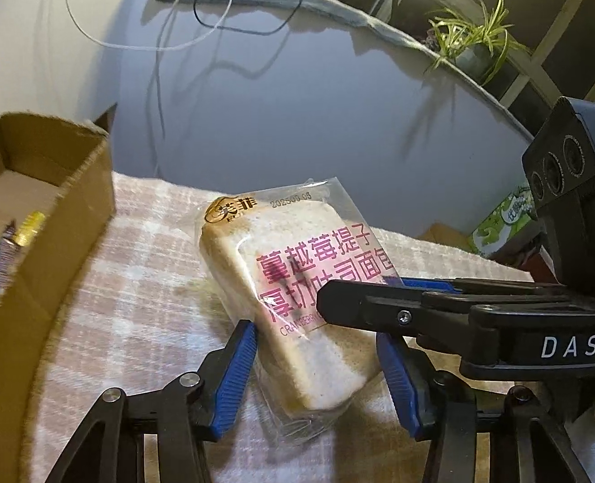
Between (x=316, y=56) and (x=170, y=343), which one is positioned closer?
(x=170, y=343)

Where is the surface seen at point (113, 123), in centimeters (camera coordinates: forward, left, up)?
(53.3, 45.7, 29.3)

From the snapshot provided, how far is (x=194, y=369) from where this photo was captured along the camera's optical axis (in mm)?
137

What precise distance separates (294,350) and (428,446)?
0.144 meters

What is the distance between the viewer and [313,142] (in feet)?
2.036

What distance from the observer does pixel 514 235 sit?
2.233 ft

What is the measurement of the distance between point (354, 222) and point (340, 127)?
1.672 ft

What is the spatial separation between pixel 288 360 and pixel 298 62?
553 mm

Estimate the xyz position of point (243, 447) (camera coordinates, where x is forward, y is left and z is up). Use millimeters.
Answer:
(117, 31, -110)

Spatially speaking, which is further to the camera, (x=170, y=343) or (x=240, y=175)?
(x=240, y=175)

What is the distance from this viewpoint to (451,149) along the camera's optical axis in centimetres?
62.2

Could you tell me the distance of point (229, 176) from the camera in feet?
2.240

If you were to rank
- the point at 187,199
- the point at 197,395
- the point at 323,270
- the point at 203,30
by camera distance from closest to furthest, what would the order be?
the point at 197,395
the point at 323,270
the point at 187,199
the point at 203,30

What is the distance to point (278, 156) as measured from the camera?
0.646 metres

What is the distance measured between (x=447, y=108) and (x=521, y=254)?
2.023ft

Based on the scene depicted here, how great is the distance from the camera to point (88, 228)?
0.138 metres

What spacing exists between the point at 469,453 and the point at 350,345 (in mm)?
79

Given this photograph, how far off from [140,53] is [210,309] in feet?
1.910

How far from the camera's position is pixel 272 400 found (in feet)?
0.391

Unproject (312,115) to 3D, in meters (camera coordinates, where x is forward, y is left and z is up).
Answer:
(0.570, -0.030, 0.278)

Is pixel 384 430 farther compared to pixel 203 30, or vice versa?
pixel 203 30

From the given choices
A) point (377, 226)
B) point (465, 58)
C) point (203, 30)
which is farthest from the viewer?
point (377, 226)

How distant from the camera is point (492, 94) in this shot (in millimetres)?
1147
